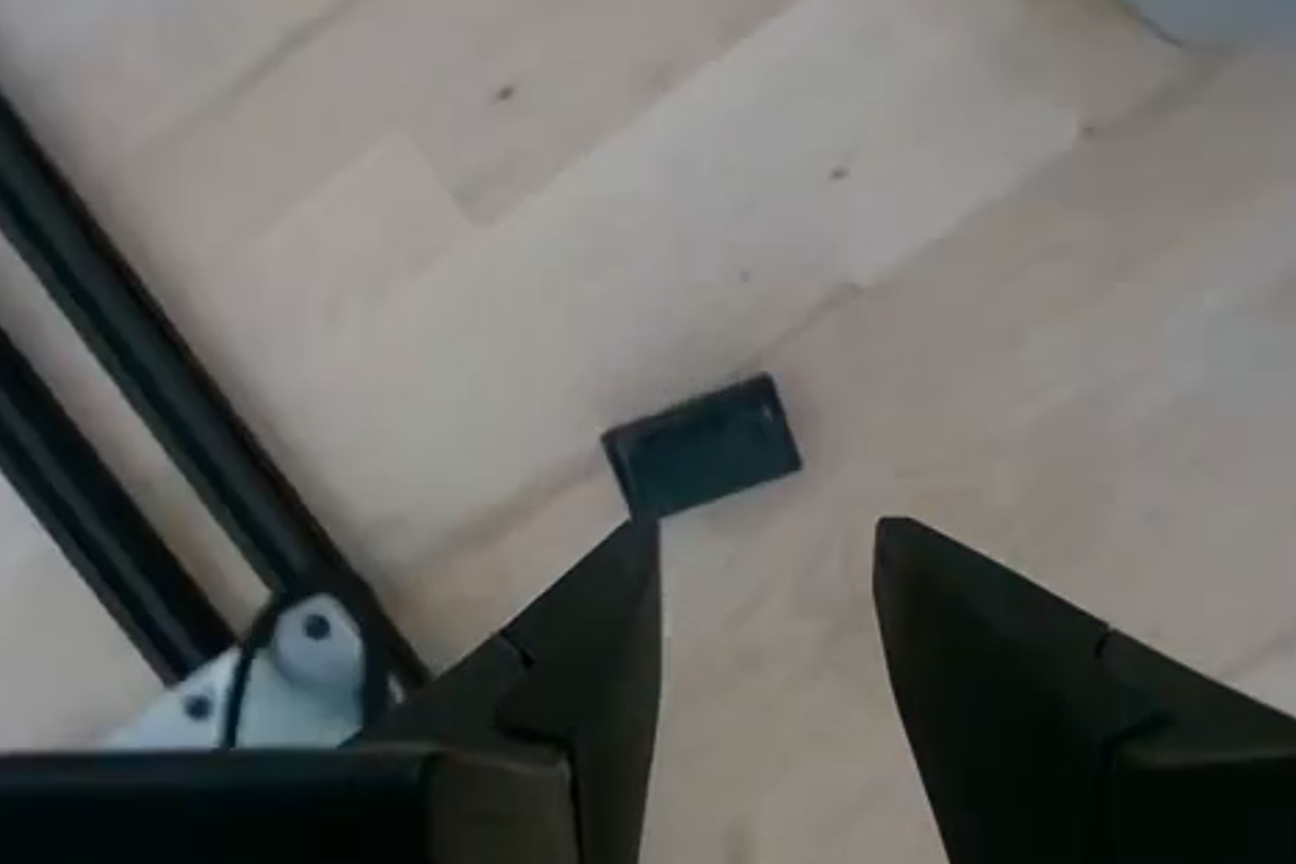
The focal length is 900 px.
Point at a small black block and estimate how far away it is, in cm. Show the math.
Pixel: (707, 450)
Edge pixels: (619, 481), (786, 420)
Size in the image = sqrt((786 - 619)**2 + (481 - 420)**2) = 178 px
Actual size ~ 6.2 cm
Depth = focal length * actual size / size in the image = 900 * 6.2 / 178 = 31.3 cm
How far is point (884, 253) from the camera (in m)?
0.313
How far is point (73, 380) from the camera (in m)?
0.329
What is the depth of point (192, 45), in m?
0.316
